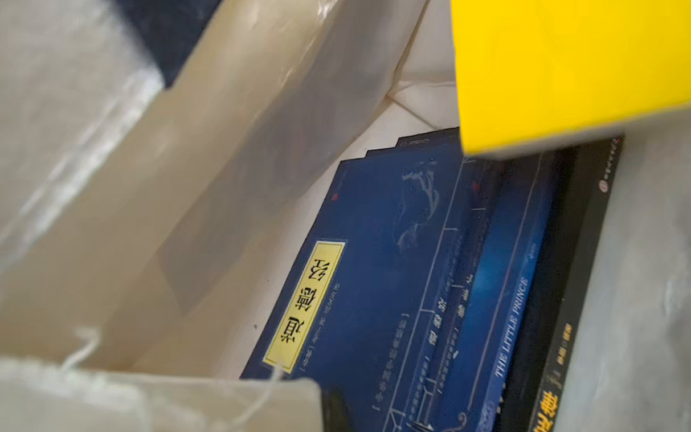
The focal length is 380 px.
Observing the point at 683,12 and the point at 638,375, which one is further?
the point at 638,375

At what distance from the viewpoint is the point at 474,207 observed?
0.246 metres

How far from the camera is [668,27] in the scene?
96 mm

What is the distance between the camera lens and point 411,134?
325mm

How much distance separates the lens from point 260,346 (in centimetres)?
28.0

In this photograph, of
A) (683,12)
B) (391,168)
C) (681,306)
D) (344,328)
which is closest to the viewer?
(683,12)

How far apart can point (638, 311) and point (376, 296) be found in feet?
0.422

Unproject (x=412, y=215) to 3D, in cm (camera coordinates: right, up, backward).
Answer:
(4.4, 0.1, -26.8)

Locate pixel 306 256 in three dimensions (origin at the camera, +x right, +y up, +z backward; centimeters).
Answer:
(-3.2, -2.9, -30.2)

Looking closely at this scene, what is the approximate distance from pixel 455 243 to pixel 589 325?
2.92 inches

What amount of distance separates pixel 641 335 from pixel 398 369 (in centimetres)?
11.0

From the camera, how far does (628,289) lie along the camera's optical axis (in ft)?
0.625

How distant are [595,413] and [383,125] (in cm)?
24.1

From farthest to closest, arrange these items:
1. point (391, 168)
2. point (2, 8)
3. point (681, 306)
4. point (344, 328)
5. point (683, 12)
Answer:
point (391, 168)
point (344, 328)
point (681, 306)
point (683, 12)
point (2, 8)

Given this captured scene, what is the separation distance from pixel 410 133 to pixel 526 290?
6.35 inches

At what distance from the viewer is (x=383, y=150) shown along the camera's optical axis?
0.321m

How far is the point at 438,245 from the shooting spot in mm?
246

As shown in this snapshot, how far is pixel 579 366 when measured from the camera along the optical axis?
0.190m

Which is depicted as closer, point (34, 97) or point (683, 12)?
point (34, 97)

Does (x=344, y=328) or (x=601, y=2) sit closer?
(x=601, y=2)

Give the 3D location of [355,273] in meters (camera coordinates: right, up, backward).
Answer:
(0.005, -0.036, -0.269)

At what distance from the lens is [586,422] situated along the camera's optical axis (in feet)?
0.578
